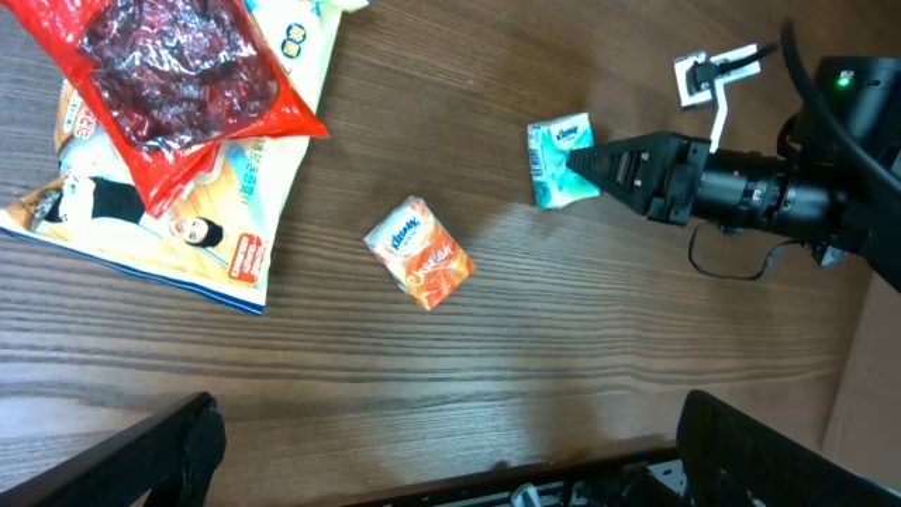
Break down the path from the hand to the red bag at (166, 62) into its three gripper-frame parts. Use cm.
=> 13.8 centimetres to the left, 5.9 centimetres up and 17.0 centimetres forward in the hand's frame.
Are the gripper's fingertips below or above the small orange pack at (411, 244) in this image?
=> The gripper's fingertips appear below the small orange pack at (411, 244) in the image.
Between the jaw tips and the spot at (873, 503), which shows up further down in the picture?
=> In the picture, the spot at (873, 503) appears further down.
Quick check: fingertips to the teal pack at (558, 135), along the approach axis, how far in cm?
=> Something like 31.2 centimetres.
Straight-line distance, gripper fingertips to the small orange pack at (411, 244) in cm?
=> The small orange pack at (411, 244) is 23.8 centimetres away.
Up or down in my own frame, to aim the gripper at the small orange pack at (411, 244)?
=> In the gripper's own frame, the vertical direction toward the small orange pack at (411, 244) is down.
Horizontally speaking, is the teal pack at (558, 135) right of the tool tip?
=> Yes
